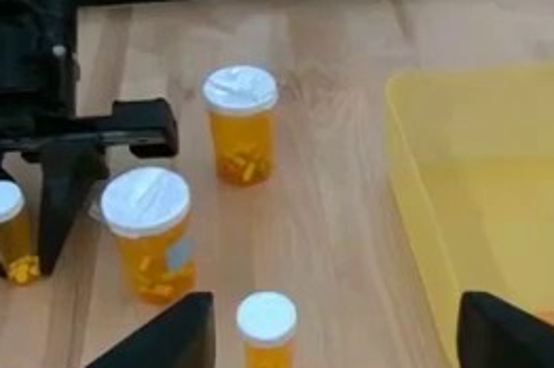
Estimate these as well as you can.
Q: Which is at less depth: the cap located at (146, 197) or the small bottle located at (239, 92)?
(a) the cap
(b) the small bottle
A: a
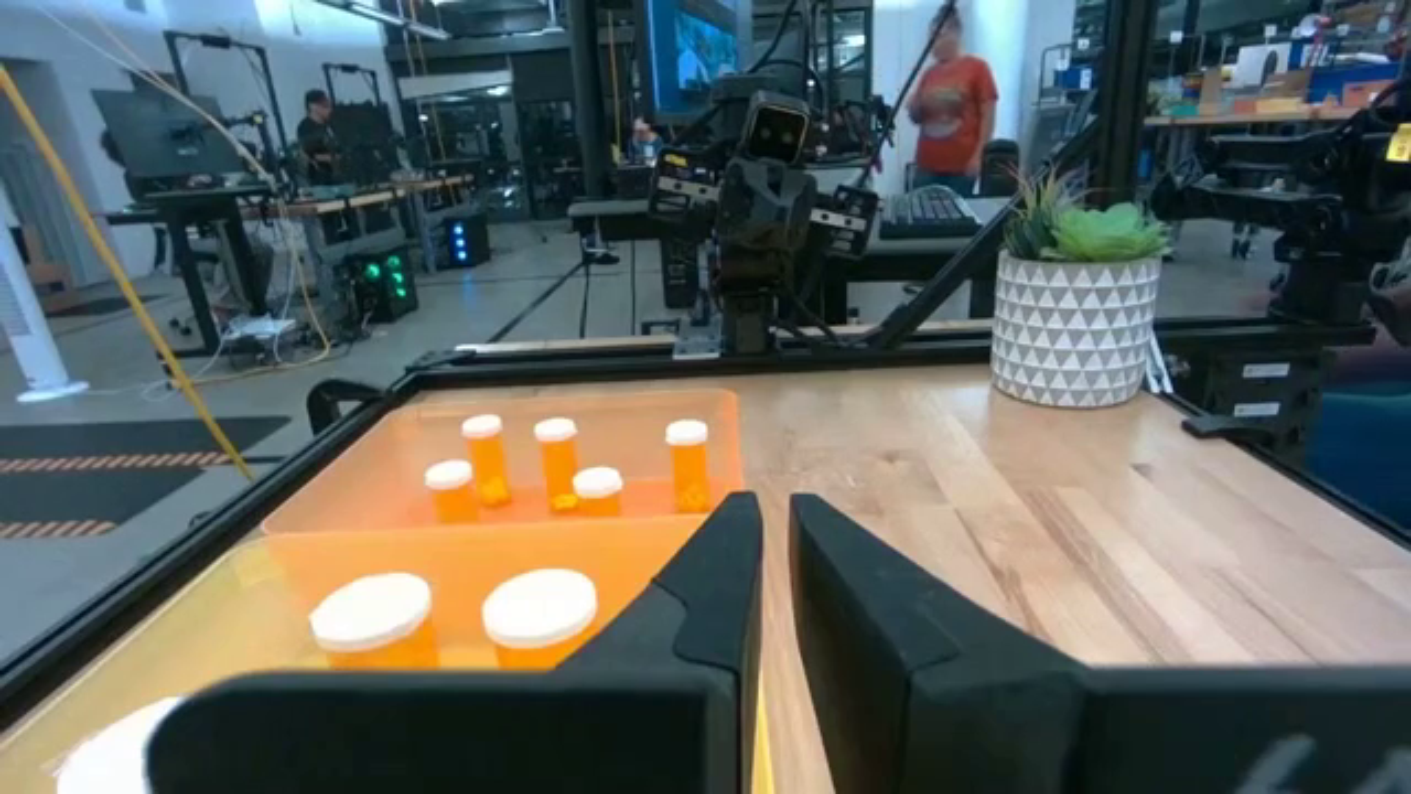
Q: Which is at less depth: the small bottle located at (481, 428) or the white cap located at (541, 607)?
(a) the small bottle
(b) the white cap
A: b
